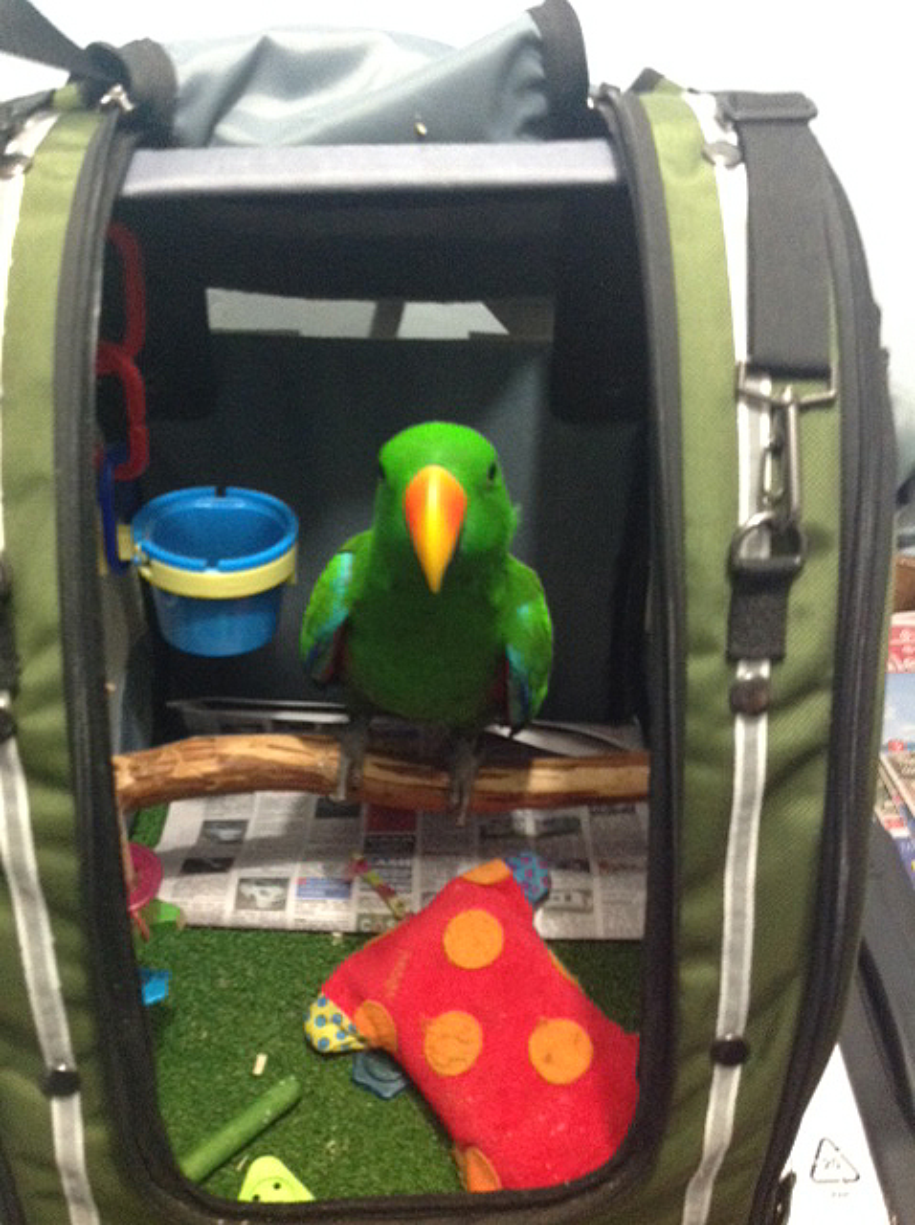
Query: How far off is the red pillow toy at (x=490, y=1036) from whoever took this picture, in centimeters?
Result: Approx. 79.8 cm
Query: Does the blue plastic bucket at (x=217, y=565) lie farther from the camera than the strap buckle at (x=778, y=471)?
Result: Yes
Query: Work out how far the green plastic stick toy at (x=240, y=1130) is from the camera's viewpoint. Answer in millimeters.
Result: Approx. 775 mm
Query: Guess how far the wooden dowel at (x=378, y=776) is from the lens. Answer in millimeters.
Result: Approx. 838 mm
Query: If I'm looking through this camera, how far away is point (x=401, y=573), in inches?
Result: Approx. 29.9 in
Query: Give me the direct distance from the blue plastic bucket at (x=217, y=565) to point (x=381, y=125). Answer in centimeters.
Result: Approx. 24.3 cm
